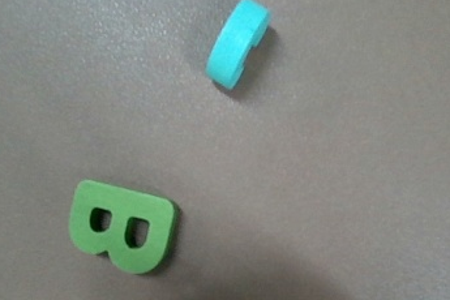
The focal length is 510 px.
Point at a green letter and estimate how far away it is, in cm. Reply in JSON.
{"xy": [110, 215], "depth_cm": 15.8}
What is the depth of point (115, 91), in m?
0.157
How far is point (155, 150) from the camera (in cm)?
15.9
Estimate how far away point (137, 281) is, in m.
0.163
